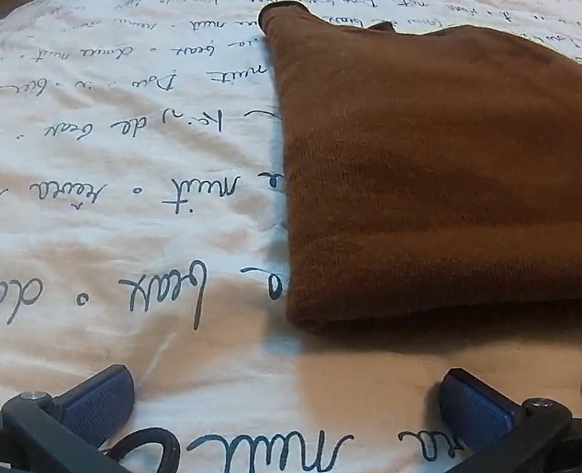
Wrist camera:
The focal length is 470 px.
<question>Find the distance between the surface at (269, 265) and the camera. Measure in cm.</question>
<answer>~16.5 centimeters</answer>
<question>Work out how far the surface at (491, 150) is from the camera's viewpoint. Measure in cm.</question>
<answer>~17.6 centimeters</answer>
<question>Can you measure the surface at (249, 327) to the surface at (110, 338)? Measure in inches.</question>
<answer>~1.9 inches</answer>
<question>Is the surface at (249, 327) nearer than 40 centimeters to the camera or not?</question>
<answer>yes</answer>
